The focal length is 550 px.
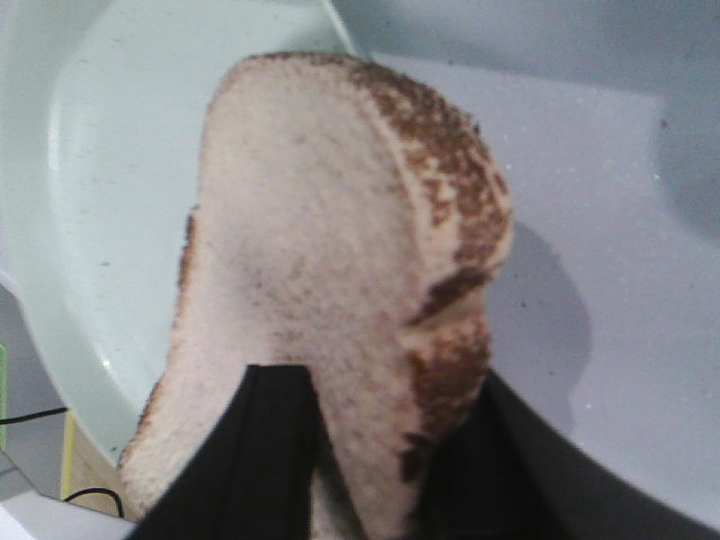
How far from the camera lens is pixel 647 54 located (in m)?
0.11

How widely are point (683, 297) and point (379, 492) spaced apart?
0.07m

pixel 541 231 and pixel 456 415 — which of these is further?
pixel 541 231

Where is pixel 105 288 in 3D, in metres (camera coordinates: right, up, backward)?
(-0.098, -0.012, -0.218)

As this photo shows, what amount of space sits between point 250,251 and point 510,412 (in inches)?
2.43

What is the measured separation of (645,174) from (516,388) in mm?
55

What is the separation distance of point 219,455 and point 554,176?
8.7cm

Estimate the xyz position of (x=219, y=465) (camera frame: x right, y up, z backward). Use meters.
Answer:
(-0.022, -0.033, -0.089)

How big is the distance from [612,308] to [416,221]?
5.8cm

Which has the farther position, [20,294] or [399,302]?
[20,294]

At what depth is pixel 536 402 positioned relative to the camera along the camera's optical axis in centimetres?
12.8

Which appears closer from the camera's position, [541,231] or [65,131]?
[541,231]

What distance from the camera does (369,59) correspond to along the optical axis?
14.2 cm

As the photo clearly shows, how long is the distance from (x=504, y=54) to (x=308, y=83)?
0.05m

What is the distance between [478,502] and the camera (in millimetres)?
83

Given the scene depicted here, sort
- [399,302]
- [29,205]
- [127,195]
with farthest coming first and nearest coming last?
[29,205] → [127,195] → [399,302]

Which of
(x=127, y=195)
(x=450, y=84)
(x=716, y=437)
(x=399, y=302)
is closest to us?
(x=399, y=302)

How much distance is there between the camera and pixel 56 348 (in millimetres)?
225

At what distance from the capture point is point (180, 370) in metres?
0.15

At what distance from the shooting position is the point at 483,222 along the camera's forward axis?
0.279ft

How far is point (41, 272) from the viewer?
227mm

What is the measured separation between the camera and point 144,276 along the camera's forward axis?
202 millimetres

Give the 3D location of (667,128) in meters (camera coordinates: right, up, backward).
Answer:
(0.059, 0.024, -0.107)
